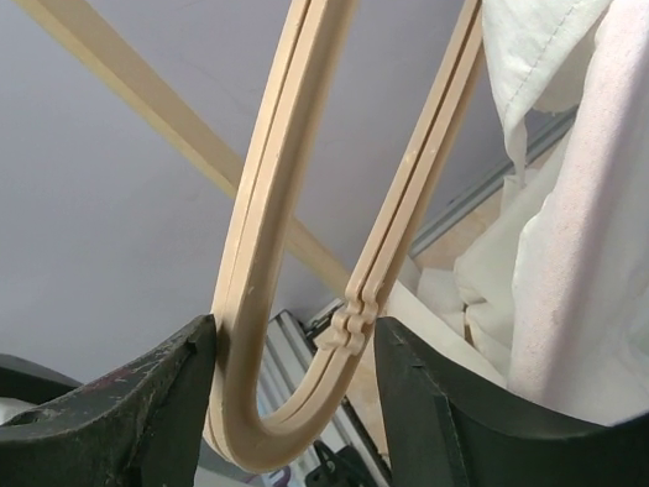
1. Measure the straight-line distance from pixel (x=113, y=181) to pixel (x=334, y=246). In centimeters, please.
The distance is about 27.8 centimeters.
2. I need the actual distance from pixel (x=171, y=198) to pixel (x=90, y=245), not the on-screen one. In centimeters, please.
Around 9.2 centimeters, point to point.
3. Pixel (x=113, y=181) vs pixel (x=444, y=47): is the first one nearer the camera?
Yes.
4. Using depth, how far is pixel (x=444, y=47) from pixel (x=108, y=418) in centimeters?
They're about 51.4 centimeters apart.
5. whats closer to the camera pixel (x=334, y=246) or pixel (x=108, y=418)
Looks like pixel (x=108, y=418).
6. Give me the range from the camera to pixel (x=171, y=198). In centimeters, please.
Close to 47.5 centimeters.
